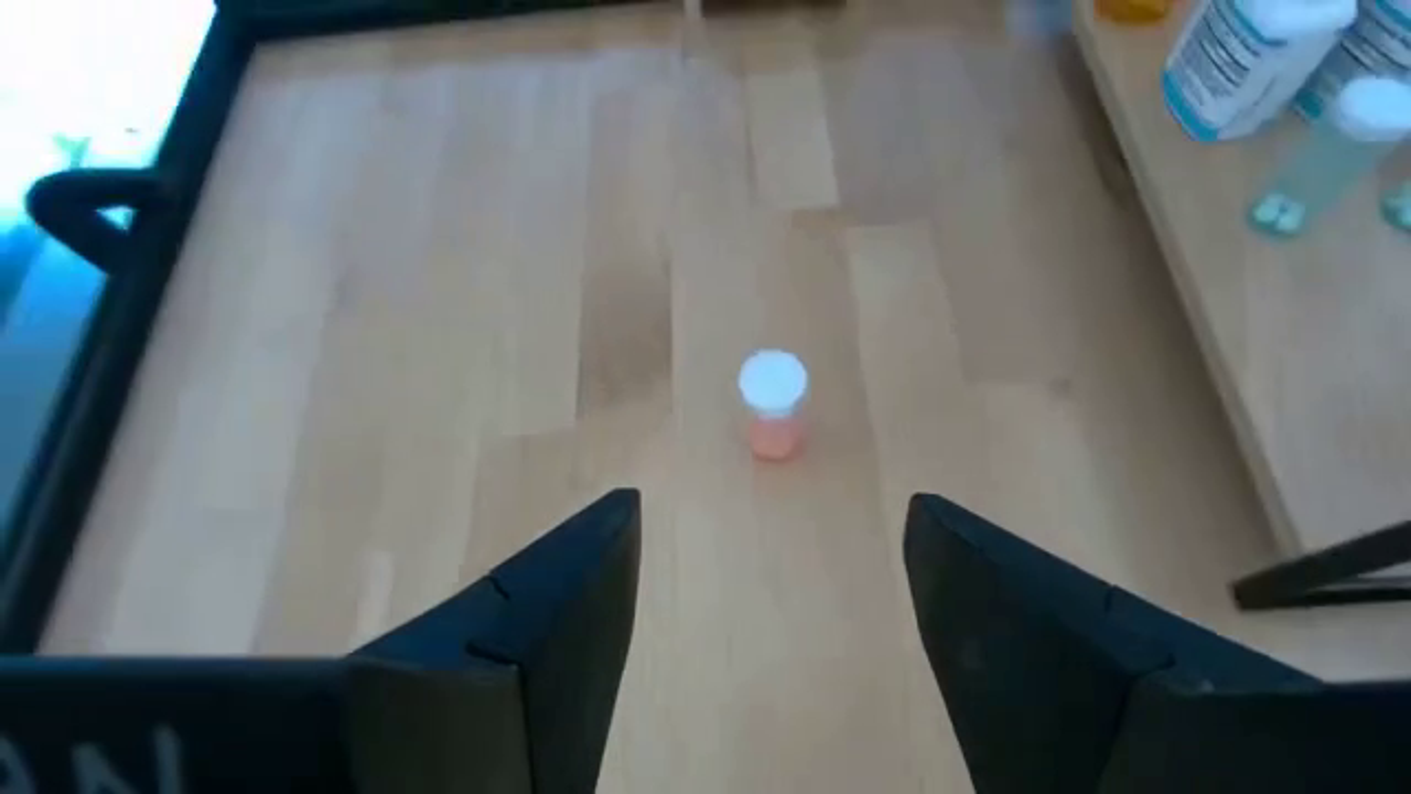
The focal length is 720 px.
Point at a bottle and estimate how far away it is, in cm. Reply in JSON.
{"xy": [1354, 135], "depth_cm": 25.6}
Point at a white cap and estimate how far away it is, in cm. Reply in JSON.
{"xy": [772, 373], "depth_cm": 27.7}
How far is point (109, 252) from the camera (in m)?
0.401
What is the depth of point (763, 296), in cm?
36.7
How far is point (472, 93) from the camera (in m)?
0.453
